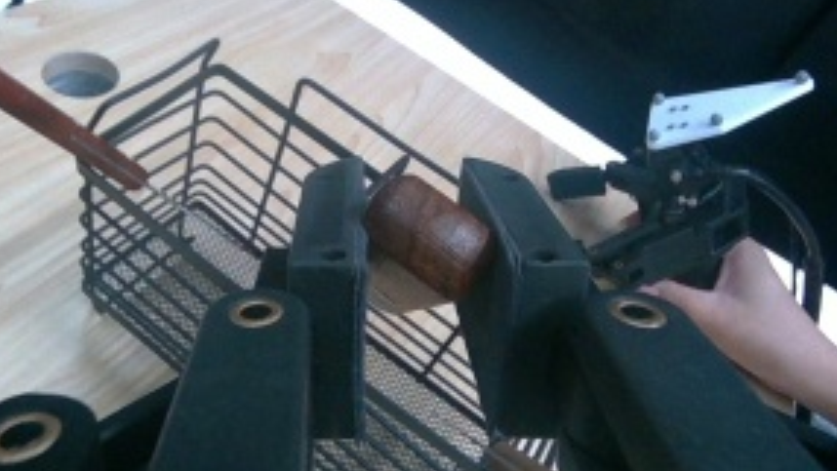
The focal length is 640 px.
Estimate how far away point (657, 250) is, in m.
0.380
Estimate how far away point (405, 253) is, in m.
0.092
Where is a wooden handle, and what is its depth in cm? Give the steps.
Position in the image: (431, 235)
Edges: (373, 197), (478, 271)
Span in pixels = √((478 − 373)² + (271 − 197)²) = 128 px
Actual span ≈ 1.9 cm
Distance from the camera = focal length × actual span / span in pixels = 640 × 1.9 / 128 = 9.5 cm
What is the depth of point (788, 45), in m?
1.080
